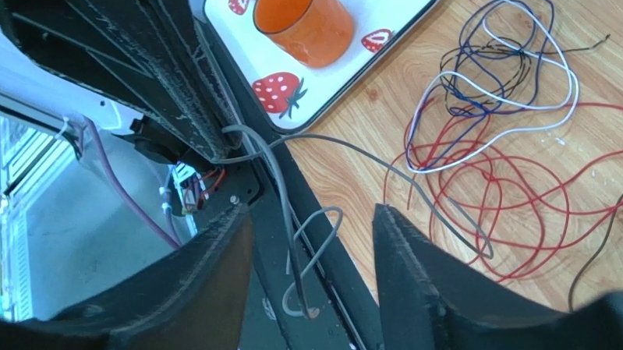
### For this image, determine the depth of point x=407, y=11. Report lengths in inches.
Approx. 21.5 in.

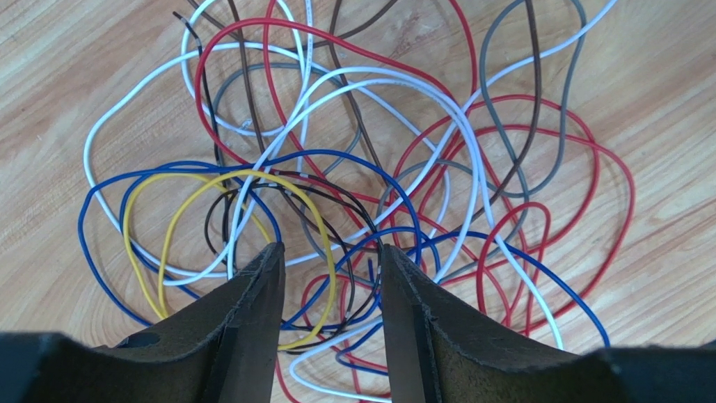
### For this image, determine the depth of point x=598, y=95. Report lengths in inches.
Approx. 7.5 in.

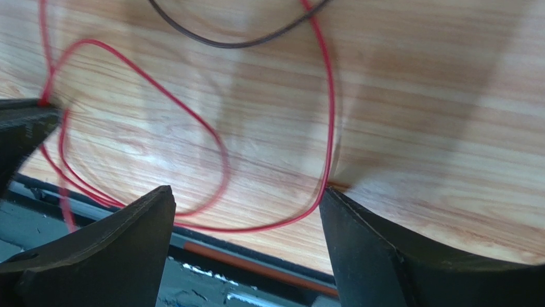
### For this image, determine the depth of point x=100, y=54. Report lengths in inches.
Approx. 5.5 in.

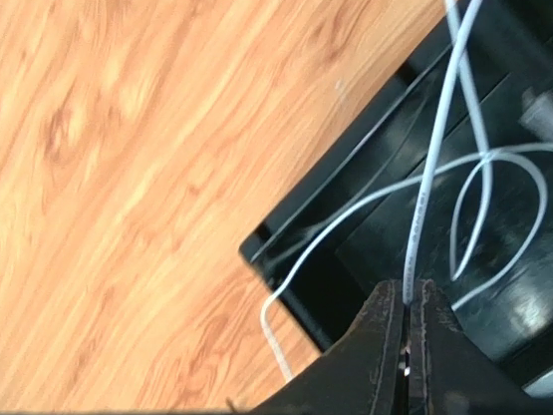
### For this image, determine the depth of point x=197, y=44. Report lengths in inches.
Approx. 14.9 in.

